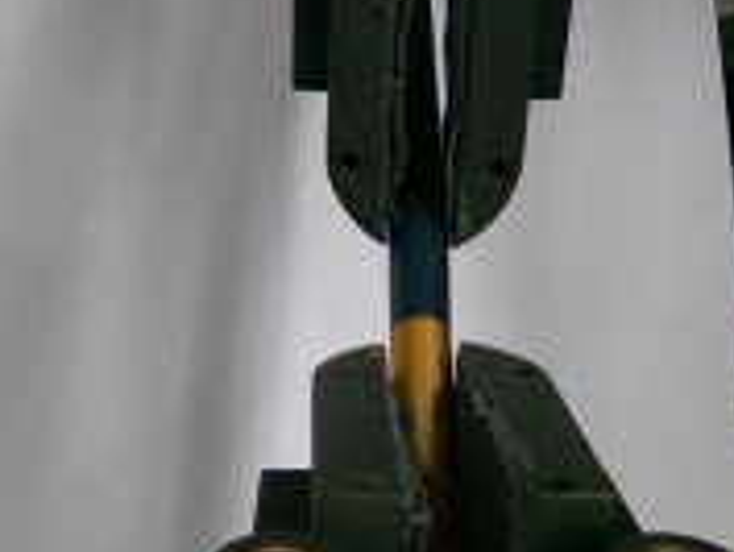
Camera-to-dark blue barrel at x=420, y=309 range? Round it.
10 cm
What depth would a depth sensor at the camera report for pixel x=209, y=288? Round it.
21 cm
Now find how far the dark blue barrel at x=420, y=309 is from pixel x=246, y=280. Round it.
11 cm
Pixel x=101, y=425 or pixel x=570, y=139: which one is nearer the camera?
pixel x=101, y=425
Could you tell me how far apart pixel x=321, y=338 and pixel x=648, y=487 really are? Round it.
8 cm
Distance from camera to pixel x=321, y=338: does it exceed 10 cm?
yep
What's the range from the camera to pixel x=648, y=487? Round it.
20 cm
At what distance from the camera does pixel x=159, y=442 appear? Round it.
19 cm
